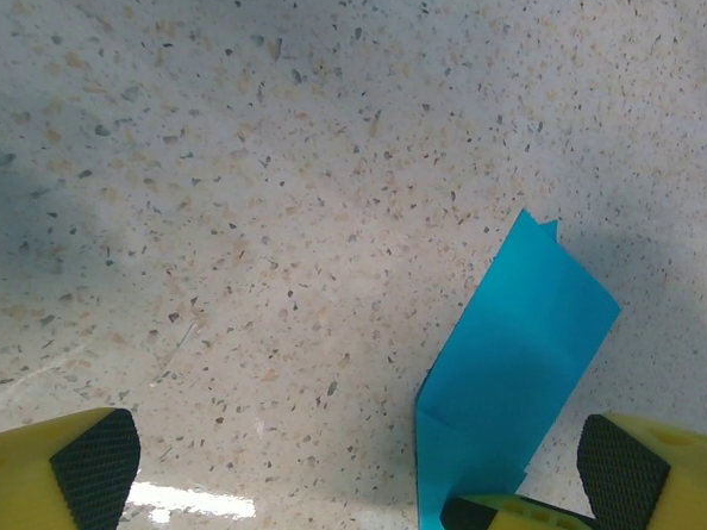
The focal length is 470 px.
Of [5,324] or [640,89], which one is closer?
[5,324]

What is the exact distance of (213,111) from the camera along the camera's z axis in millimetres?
126

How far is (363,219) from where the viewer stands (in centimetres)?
16.1

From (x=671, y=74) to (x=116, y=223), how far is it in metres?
0.289

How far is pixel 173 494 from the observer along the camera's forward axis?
0.468 feet

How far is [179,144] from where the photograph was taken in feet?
0.403

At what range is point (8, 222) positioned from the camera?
4.17 inches

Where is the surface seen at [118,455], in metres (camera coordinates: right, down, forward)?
(-0.045, 0.036, 0.087)

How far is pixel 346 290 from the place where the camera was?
0.163 m

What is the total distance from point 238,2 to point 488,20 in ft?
0.321

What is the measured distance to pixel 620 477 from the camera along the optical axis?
80mm

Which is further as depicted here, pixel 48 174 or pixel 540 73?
pixel 540 73

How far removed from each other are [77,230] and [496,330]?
0.568 ft

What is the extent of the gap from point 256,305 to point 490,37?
133 millimetres

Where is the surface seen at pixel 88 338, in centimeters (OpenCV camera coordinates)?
(-6.9, 1.9, 12.0)

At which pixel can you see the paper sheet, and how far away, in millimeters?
(518, 359), 229 millimeters

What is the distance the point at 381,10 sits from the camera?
0.485 feet

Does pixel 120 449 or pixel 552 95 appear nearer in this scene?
pixel 120 449
